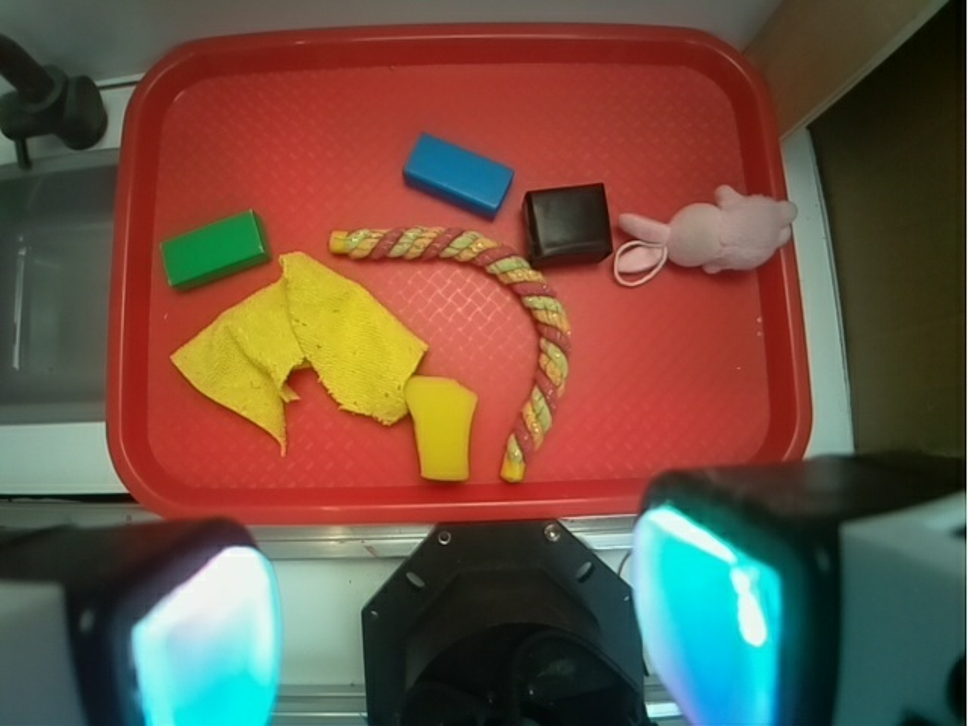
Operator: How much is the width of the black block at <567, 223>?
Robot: Best guess: 4.9 cm.
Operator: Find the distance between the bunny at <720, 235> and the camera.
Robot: The camera is 28.1 cm from the bunny at <720, 235>.
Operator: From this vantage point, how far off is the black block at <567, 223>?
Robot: I'd say 28.6 cm.
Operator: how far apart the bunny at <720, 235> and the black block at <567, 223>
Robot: Close to 8.8 cm.
